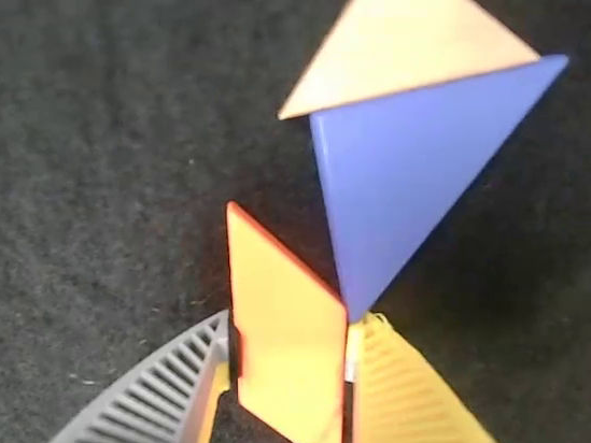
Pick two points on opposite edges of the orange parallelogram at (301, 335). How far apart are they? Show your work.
Real span ≈ 2.3 cm
Edges: (238, 339), (347, 333)
Span in the image = √((347 − 238)² + (339 − 333)²) = 109 px
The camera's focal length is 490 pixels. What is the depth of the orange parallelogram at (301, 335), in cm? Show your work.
Depth = focal length × real span / span in the image = 490 × 2.3 / 109 = 10.3 cm
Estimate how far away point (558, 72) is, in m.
0.087
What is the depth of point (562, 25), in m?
0.084
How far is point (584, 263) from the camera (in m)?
0.102
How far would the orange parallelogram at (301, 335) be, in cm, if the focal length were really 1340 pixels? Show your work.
Depth = focal length × real span / span in the image = 1340 × 2.3 / 109 = 28.3 cm
